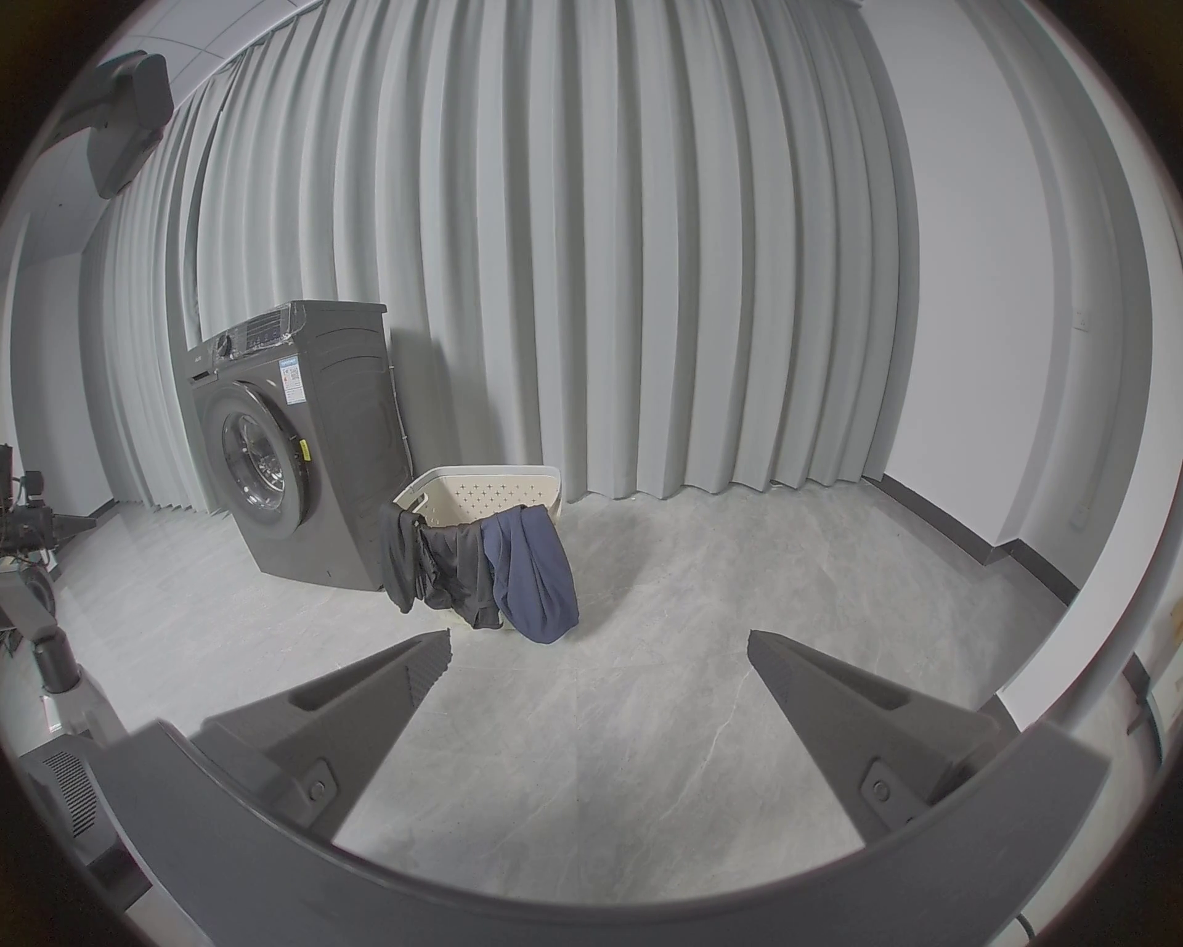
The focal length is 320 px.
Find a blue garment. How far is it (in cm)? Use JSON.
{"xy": [524, 550], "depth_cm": 58.5}
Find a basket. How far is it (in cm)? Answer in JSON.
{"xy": [450, 494], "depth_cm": 86.3}
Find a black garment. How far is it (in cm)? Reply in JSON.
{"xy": [433, 563], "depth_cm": 61.8}
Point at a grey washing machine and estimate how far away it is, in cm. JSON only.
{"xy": [305, 425], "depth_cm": 61.4}
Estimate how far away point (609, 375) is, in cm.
114.4
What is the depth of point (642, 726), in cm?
52.4
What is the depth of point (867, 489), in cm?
137.1
